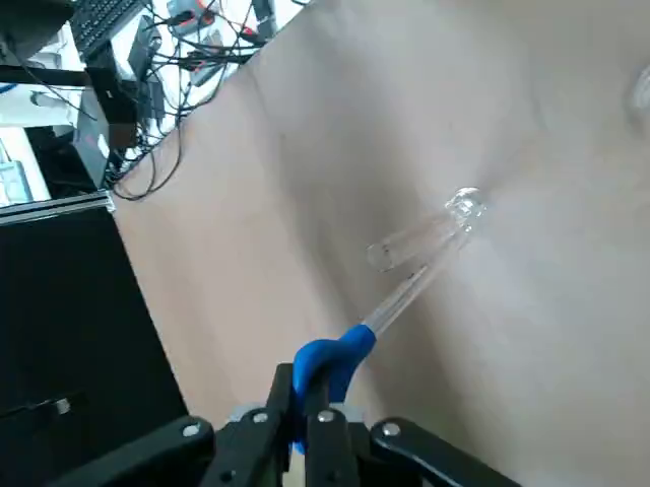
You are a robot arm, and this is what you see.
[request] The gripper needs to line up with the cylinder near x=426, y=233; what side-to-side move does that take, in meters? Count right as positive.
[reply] 0.12
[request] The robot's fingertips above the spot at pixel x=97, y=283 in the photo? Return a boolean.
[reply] false
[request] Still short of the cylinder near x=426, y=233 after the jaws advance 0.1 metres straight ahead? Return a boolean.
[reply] true
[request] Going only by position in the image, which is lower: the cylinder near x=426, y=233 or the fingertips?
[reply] the fingertips
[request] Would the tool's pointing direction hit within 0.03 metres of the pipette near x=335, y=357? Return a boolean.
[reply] true
